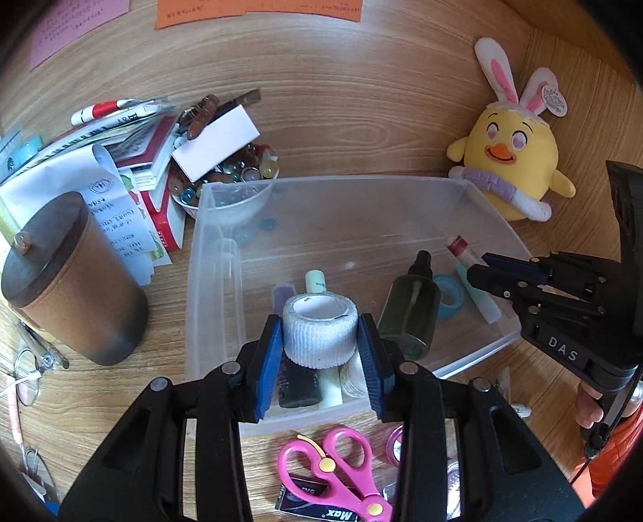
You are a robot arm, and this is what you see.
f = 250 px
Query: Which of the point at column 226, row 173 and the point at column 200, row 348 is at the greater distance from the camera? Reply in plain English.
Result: Comparing the point at column 226, row 173 with the point at column 200, row 348, the object at greater depth is the point at column 226, row 173.
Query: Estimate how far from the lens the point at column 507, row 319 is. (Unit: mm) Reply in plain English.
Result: The camera is separated from the point at column 507, row 319 by 185 millimetres.
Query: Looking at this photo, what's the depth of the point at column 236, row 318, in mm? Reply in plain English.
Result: Looking through the camera, the point at column 236, row 318 is about 180 millimetres away.
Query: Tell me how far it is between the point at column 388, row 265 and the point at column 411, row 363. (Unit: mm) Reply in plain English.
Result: The point at column 388, row 265 and the point at column 411, row 363 are 160 millimetres apart.
